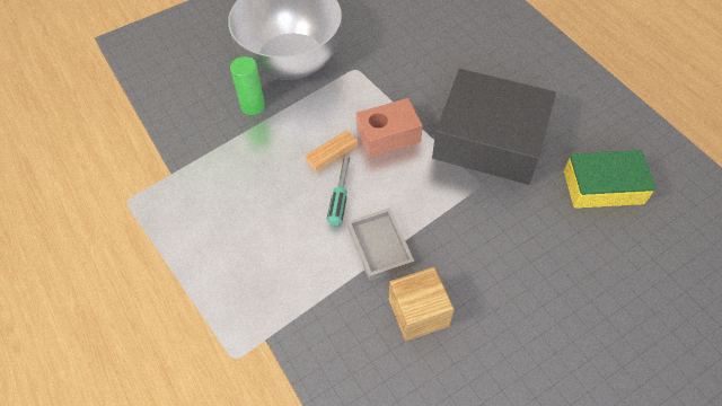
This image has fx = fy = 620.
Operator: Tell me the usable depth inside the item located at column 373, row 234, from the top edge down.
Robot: ~1 cm.
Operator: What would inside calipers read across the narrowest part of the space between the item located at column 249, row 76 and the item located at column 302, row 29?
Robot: ~1 cm.
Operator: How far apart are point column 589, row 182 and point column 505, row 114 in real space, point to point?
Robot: ~12 cm.
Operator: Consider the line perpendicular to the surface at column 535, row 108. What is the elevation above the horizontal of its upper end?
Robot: ~90 deg.
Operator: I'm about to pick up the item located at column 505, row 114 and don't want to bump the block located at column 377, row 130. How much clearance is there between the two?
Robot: ~2 cm.
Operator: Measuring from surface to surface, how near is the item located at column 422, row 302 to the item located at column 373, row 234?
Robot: ~3 cm.
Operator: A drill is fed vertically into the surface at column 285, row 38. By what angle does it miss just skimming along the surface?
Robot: ~88 deg.
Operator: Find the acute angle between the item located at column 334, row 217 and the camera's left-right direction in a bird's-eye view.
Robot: ~82 deg.
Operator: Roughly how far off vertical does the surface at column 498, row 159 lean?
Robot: ~0 deg.
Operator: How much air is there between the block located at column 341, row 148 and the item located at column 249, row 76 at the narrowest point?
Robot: ~10 cm.
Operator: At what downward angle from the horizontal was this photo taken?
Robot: ~58 deg.
